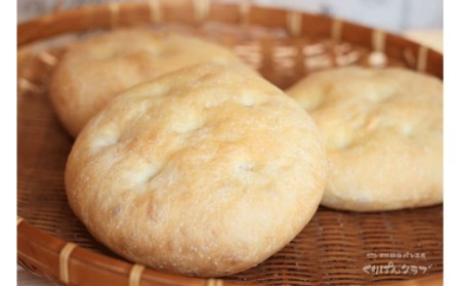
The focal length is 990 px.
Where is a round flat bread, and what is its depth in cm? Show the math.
Position in the image: (199, 171)
Edge pixels: (66, 186), (324, 159)
Size in the image = √((324 − 66)² + (186 − 159)²) = 259 px
Physical size ≈ 12.0 cm
Distance = focal length × physical size / size in the image = 990 × 12.0 / 259 = 45.9 cm
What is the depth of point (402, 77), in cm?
57.9
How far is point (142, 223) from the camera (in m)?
0.444
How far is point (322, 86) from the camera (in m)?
0.566
